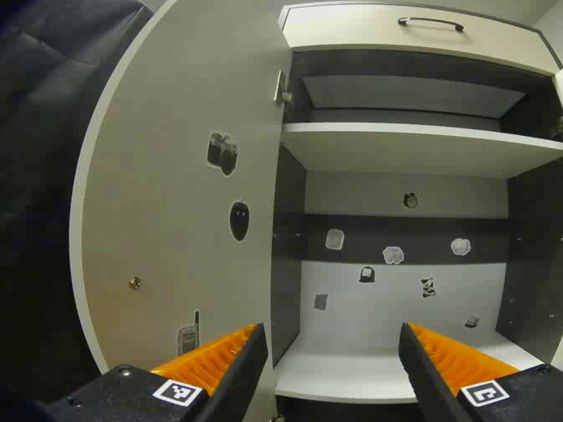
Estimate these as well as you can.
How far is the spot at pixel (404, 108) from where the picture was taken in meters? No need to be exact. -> Around 0.55 metres.
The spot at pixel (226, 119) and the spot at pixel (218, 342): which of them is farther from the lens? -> The spot at pixel (226, 119).
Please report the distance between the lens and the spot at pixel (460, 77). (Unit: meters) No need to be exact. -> Around 0.36 metres.
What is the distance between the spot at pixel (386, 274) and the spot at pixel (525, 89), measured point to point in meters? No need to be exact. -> Around 0.55 metres.
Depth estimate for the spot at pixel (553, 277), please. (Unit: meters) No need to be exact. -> Around 0.27 metres.
